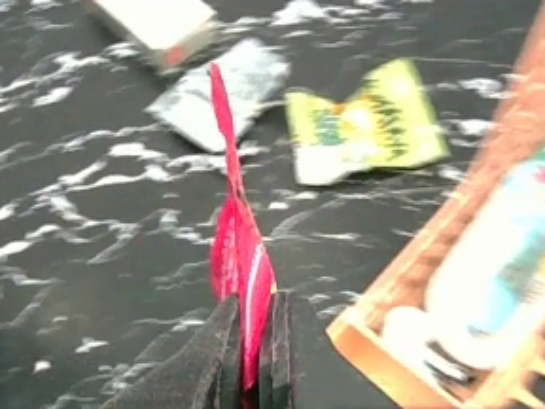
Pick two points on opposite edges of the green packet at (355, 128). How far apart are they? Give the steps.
Real size ≈ 10.7 cm
Edge pixels: (295, 147), (430, 106)
Size in the image = √((430 − 295)² + (147 − 106)²) = 141 px
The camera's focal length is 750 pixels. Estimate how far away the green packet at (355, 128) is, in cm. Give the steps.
Distance from the camera = focal length × real size ÷ size in the image = 750 × 10.7 ÷ 141 = 56.9 cm
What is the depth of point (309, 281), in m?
0.52
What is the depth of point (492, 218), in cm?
49.2
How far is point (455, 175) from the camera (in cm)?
55.3
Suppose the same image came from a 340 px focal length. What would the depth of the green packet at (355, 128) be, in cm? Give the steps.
Distance from the camera = focal length × real size ÷ size in the image = 340 × 10.7 ÷ 141 = 25.8 cm
